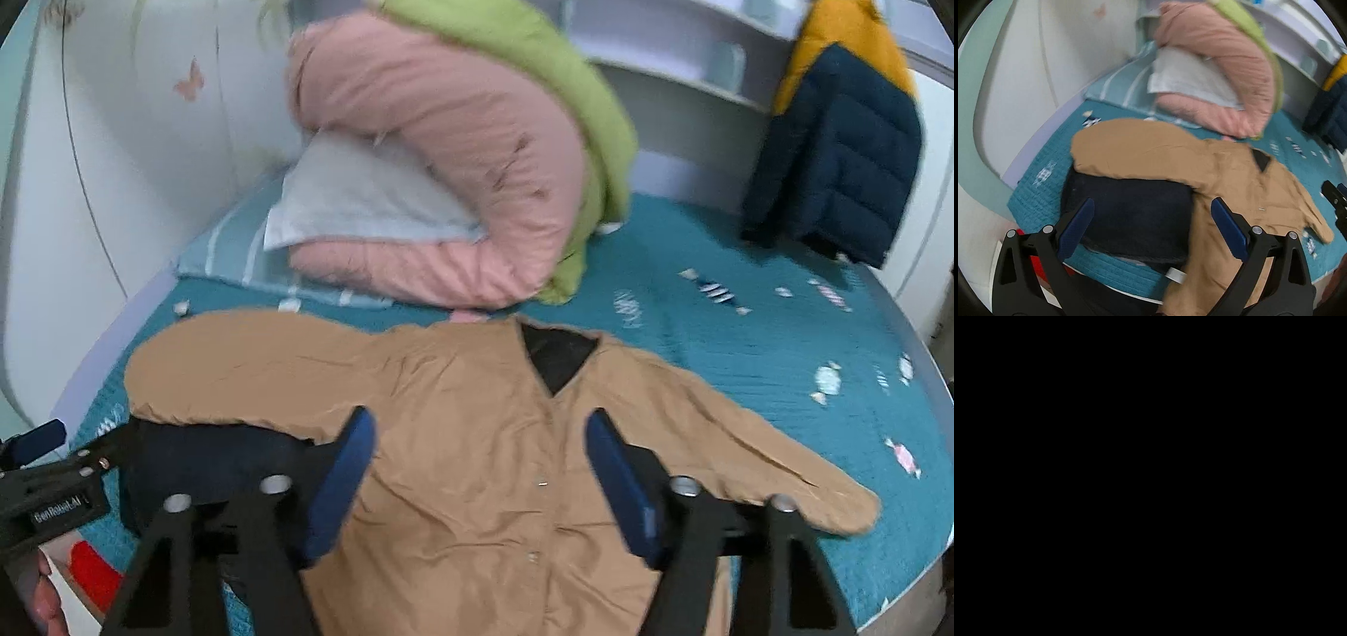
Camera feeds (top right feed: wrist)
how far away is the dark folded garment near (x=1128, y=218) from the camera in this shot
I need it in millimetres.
262 millimetres.
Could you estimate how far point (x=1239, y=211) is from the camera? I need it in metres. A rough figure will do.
0.32 metres.
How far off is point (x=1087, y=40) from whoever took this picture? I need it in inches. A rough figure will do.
17 inches.
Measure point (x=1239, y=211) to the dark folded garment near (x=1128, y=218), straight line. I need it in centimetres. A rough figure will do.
28 centimetres.
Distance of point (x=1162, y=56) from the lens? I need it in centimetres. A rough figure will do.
47 centimetres.
